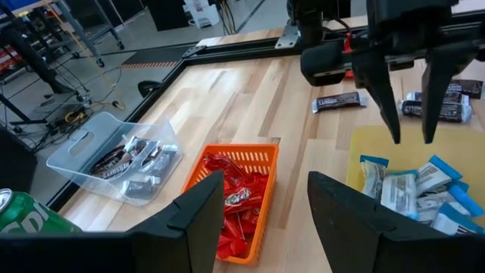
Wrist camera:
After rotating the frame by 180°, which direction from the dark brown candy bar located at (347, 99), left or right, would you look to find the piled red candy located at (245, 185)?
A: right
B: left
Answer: A
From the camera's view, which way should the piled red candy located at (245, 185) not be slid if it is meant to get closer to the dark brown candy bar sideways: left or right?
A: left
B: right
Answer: A
